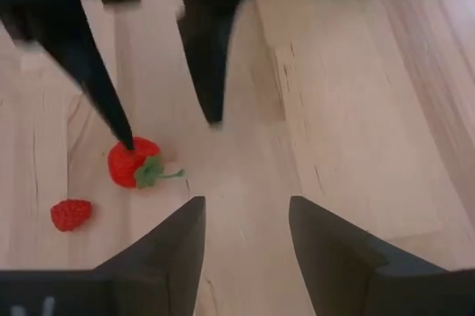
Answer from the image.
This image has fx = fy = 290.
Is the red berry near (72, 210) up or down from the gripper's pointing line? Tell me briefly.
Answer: Move the gripper down.
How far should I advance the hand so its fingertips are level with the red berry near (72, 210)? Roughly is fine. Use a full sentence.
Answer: In the pointing direction, the distance still to close between the jaws and the red berry near (72, 210) is 9 cm.
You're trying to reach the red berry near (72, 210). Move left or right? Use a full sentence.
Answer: To reach the red berry near (72, 210), the hand has to go left.
